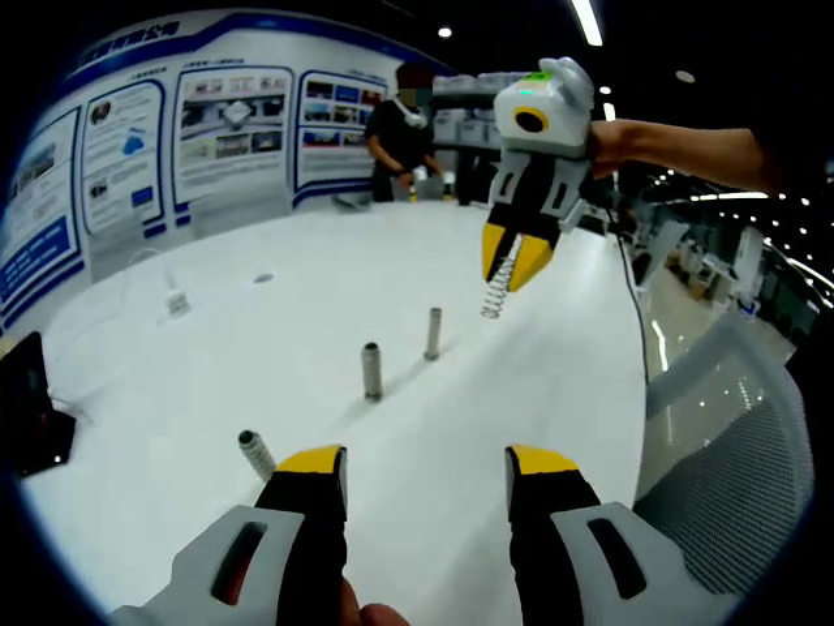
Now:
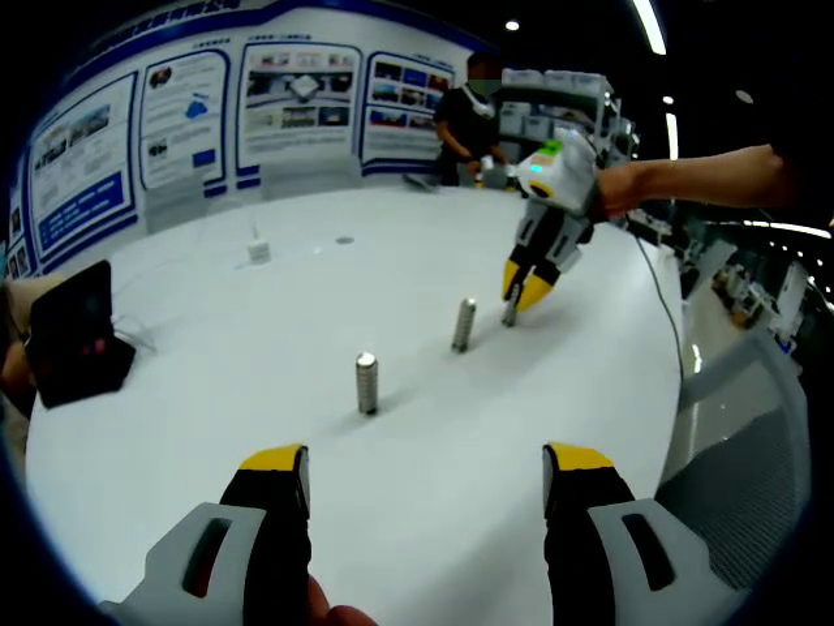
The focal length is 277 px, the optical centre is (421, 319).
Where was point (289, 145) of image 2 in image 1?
[225, 175]
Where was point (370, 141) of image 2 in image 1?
[304, 164]
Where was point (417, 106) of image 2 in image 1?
[350, 123]
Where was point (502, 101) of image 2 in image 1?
[436, 109]
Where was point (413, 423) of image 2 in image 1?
hidden
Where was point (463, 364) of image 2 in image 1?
[380, 416]
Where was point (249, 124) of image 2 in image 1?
[184, 157]
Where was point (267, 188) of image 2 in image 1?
[198, 226]
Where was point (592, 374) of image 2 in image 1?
[539, 403]
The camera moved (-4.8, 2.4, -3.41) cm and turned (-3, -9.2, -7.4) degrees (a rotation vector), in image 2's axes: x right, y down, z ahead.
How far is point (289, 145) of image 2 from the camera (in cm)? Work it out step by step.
In image 1: (225, 175)
Lens distortion: too large to triangulate
Depth ≈ 157.0 cm
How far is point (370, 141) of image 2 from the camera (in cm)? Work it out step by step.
In image 1: (304, 164)
Lens distortion: too large to triangulate
Depth ≈ 194.6 cm
